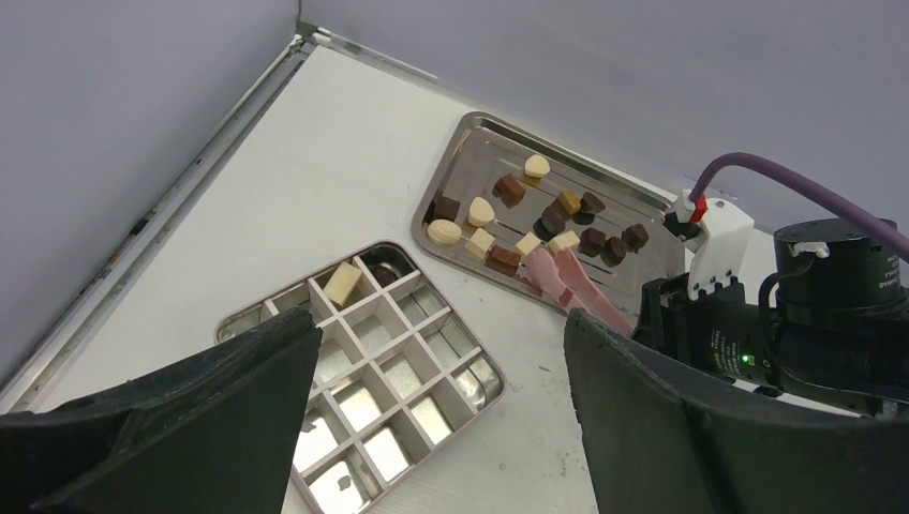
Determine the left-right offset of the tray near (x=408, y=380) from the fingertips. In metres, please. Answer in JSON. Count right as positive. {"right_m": -0.034}
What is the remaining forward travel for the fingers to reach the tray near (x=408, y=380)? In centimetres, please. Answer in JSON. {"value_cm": 9.9}
